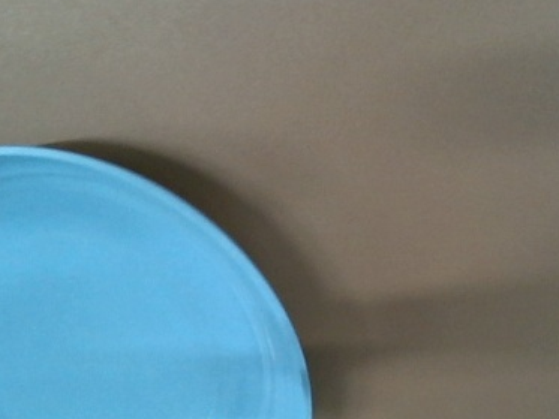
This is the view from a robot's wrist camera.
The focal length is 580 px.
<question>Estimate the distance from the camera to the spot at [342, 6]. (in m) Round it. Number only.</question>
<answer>0.19</answer>
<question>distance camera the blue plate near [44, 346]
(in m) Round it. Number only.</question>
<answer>0.24</answer>
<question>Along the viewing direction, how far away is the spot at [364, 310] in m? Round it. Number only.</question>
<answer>0.22</answer>
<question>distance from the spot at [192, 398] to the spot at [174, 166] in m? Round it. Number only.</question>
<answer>0.10</answer>
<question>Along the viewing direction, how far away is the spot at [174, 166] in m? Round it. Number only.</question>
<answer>0.22</answer>
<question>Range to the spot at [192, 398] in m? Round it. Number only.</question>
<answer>0.24</answer>
